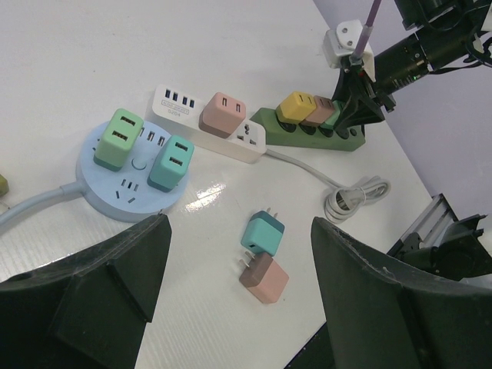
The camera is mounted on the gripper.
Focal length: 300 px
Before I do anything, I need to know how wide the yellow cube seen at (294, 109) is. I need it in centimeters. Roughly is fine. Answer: 5 cm
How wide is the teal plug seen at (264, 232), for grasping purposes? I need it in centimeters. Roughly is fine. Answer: 4 cm
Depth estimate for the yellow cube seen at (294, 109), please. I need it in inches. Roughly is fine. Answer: 16 in
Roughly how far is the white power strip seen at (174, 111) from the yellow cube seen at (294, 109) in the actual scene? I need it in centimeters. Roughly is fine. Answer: 17 cm
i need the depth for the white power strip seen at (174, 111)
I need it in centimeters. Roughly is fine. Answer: 35 cm
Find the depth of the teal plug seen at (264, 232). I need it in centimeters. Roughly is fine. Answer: 36 cm
